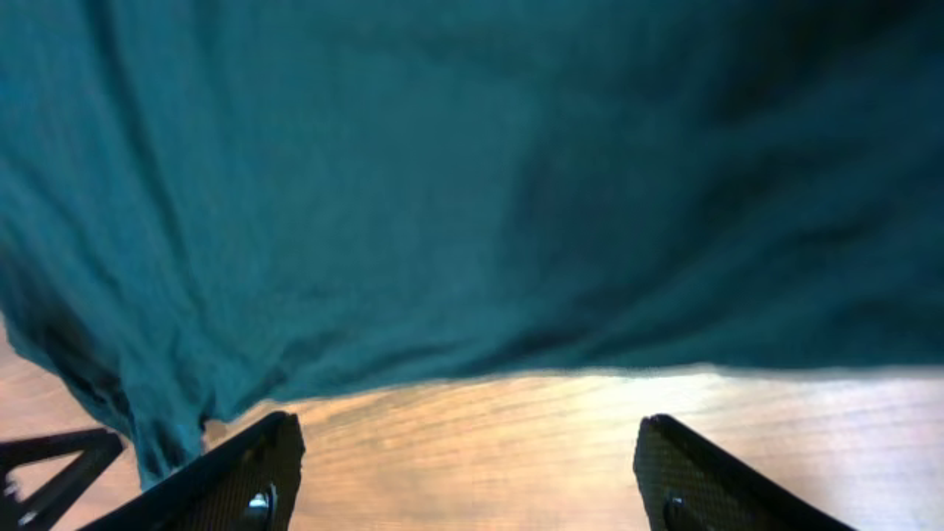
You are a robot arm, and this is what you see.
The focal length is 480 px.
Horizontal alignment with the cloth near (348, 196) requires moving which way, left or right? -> Left
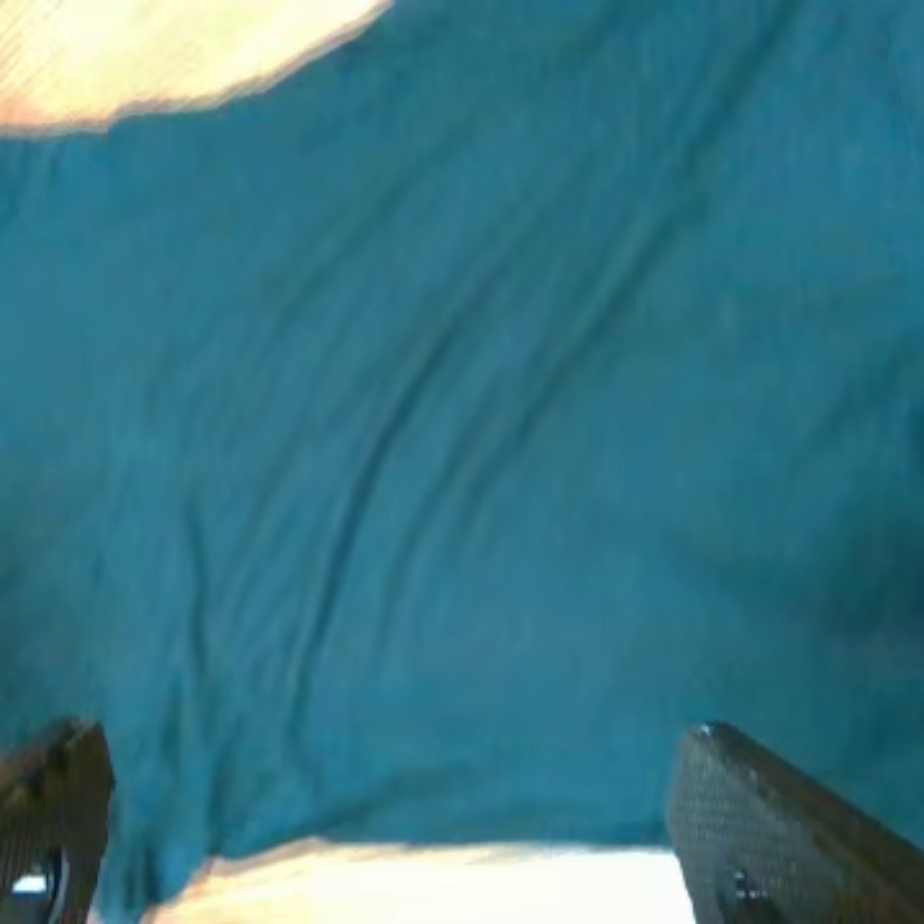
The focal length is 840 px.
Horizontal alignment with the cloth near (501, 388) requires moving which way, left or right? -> Right
